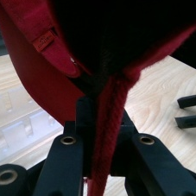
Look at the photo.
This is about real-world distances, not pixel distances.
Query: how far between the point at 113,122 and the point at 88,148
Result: 2.1 centimeters
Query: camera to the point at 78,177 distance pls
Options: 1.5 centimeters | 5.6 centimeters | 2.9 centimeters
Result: 5.6 centimeters
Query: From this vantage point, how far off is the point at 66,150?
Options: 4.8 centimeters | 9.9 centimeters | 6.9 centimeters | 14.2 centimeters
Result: 6.9 centimeters
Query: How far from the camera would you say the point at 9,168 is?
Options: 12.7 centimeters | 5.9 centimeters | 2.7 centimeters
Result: 5.9 centimeters
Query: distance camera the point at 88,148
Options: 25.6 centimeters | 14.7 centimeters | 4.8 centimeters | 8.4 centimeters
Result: 8.4 centimeters
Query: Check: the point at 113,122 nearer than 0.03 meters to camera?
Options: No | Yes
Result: No
